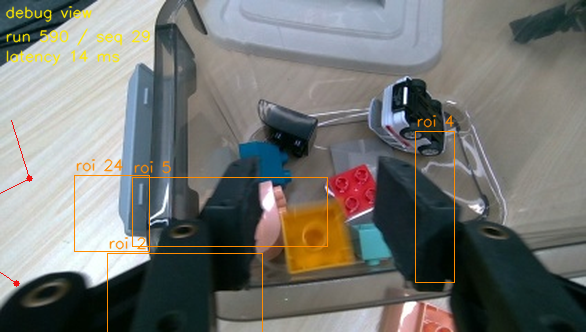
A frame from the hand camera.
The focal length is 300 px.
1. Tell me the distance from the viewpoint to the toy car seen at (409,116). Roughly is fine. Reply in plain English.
20 cm or so.
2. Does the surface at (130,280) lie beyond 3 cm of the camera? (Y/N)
Y
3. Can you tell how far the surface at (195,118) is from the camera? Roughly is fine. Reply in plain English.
15 cm from the camera.
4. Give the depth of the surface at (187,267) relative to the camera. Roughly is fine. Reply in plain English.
6 cm or so.
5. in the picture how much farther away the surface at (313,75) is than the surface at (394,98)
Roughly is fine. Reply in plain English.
Roughly 8 cm.
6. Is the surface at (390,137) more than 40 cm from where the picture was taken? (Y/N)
N
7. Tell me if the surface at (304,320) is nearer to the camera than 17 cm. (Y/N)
N
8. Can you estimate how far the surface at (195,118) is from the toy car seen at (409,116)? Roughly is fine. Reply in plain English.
Roughly 14 cm in a straight line.
